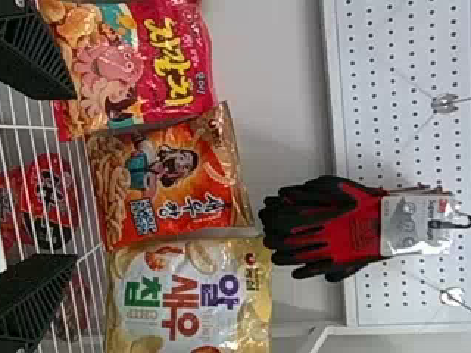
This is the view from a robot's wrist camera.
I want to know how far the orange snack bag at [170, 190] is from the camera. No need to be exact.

17 inches.

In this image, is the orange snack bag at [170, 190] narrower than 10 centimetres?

No.

